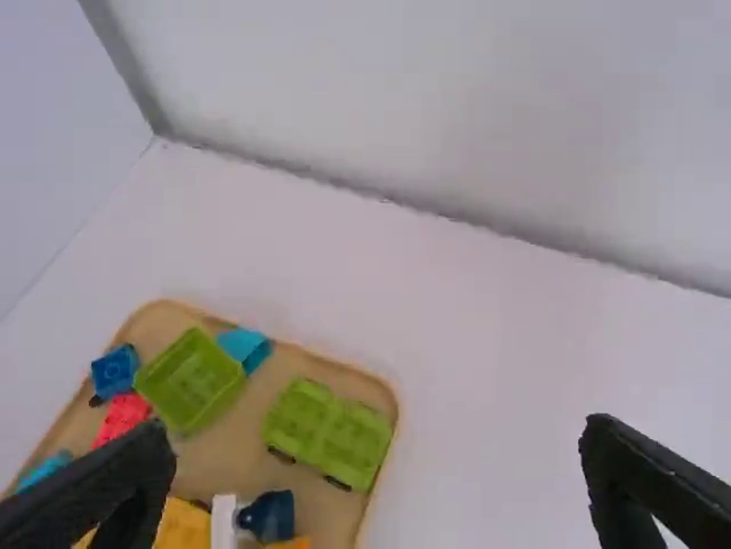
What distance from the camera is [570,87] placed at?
1.123ft

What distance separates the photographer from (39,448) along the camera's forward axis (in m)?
0.358

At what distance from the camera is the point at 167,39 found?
1.484 feet

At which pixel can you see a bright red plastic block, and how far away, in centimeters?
[121,418], 36.5 centimeters

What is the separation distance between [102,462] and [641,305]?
1.530 feet

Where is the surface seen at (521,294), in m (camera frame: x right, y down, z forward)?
(0.143, 0.015, 0.436)

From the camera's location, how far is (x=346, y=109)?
442 mm

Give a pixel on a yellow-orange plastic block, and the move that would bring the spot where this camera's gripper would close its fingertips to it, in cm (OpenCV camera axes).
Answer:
(183, 525), offset (-13.6, 13.9, 21.7)

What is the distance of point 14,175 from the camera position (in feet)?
1.301

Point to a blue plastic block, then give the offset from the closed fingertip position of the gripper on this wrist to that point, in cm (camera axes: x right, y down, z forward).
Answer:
[114,371], offset (-22.0, 4.3, 27.9)

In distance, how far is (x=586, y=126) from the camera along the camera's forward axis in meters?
0.364

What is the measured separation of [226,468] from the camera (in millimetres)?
356

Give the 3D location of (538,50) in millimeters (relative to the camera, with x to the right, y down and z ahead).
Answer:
(121, -169, 329)

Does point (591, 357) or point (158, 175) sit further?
point (158, 175)

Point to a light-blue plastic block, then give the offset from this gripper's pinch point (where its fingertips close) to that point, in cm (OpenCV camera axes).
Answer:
(247,347), offset (-10.8, 2.3, 28.0)

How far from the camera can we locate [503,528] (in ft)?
1.099

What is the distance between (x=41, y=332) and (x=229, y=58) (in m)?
0.323

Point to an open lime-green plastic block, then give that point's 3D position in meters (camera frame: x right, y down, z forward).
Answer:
(190, 381), at (-0.151, 0.084, 0.363)

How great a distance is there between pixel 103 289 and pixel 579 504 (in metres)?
0.473

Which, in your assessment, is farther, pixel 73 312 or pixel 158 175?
pixel 158 175

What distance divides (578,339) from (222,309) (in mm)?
339
